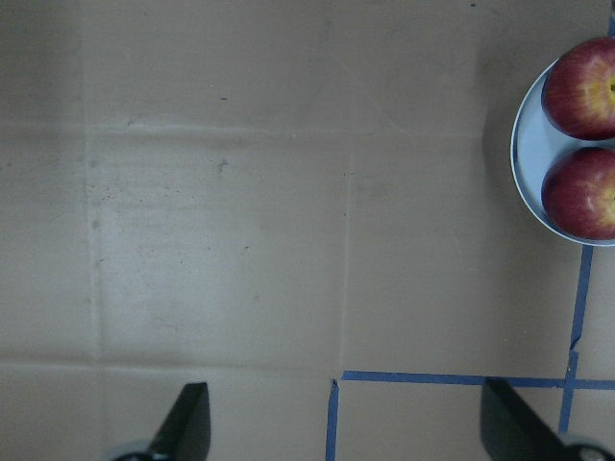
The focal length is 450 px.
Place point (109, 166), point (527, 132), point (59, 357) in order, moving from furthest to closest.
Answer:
point (59, 357), point (109, 166), point (527, 132)

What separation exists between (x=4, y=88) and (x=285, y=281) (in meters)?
0.321

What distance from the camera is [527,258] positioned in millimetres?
427

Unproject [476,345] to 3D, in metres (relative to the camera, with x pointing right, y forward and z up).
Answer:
(0.164, 0.440, -0.113)

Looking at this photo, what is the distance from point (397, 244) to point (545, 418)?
0.236m

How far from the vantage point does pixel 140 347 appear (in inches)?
17.67

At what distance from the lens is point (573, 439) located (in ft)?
1.483

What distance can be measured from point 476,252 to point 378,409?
0.186 m

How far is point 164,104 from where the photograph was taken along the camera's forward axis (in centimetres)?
41.4

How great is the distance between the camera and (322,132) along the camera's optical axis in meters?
0.414

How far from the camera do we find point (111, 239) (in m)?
0.434

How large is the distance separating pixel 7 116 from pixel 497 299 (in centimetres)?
49.9

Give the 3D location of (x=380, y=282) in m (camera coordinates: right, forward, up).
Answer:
(0.068, 0.434, -0.051)

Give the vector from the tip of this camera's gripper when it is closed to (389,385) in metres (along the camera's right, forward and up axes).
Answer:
(0.069, 0.288, -0.098)

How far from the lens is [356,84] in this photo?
0.407m

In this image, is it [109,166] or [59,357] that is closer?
[109,166]

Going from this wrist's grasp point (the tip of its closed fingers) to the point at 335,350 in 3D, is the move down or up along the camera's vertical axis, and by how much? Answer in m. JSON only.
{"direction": "down", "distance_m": 0.061}

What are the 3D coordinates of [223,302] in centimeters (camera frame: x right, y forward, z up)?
(-8.5, 44.0, -7.0)

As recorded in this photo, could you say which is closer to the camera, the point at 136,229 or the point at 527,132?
the point at 527,132

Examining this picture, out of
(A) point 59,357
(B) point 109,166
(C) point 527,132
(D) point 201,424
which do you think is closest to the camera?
(D) point 201,424

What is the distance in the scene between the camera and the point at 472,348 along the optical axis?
17.36 inches

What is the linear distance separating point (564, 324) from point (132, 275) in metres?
0.426

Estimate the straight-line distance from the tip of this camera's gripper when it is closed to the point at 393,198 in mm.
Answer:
284

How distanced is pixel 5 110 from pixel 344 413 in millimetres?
441

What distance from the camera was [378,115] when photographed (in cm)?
41.1

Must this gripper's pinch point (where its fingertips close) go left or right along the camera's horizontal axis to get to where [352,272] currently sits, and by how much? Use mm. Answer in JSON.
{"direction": "right", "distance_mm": 30}
